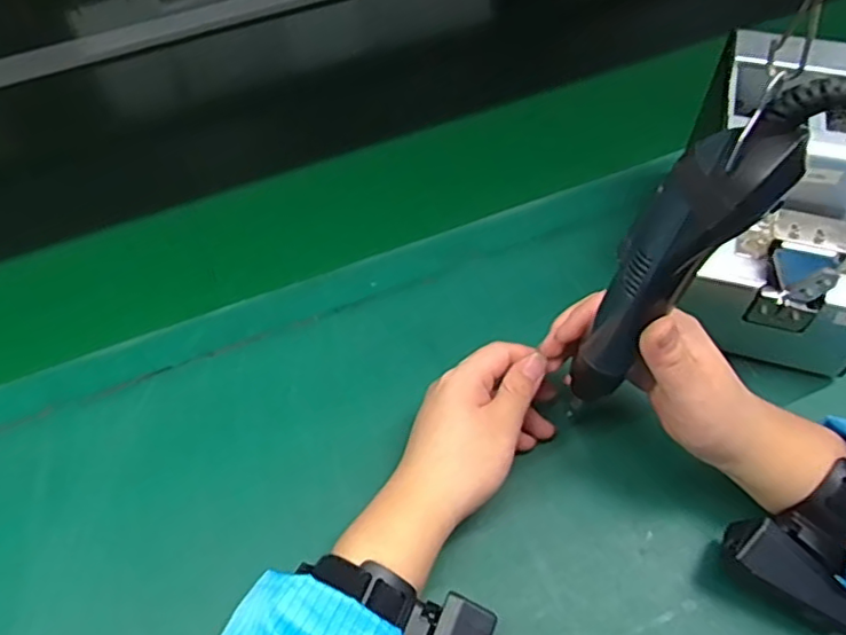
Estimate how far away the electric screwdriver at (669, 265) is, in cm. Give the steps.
Opposite edges: (802, 128), (571, 392)
True size across the view ~ 17.4 cm
Size in the image = sqrt((802 - 571)**2 + (392 - 128)**2) = 351 px
Focal length ~ 670 px
Depth = focal length * true size / size in the image = 670 * 17.4 / 351 = 33.2 cm
